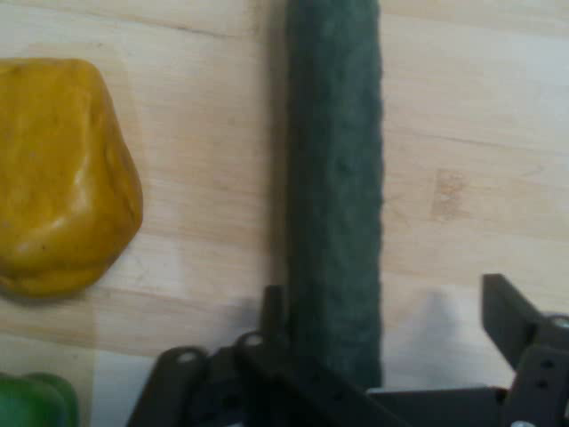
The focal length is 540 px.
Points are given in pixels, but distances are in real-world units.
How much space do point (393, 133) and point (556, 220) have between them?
0.078 metres

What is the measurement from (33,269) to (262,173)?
0.319ft

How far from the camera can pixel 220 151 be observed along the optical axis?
0.763ft

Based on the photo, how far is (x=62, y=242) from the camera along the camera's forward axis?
0.581 ft

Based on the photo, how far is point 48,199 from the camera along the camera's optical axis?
17.7 centimetres

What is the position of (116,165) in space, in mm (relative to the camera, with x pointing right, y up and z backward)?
(-61, 17, -195)

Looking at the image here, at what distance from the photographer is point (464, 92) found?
243 millimetres

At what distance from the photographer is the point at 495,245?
22.8 cm

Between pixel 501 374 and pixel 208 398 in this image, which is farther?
pixel 501 374

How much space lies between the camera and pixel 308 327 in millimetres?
181

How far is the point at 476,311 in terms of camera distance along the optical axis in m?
0.221

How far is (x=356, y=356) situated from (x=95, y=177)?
0.350 ft

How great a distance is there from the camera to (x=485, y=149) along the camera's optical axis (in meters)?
0.238

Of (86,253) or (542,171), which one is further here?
(542,171)

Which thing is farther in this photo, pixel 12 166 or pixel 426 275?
pixel 426 275

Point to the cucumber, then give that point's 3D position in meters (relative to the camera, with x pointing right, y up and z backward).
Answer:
[335,178], at (0.018, 0.012, -0.187)

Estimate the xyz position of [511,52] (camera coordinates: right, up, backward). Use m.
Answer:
(0.104, 0.074, -0.249)

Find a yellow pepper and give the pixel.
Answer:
(62, 178)
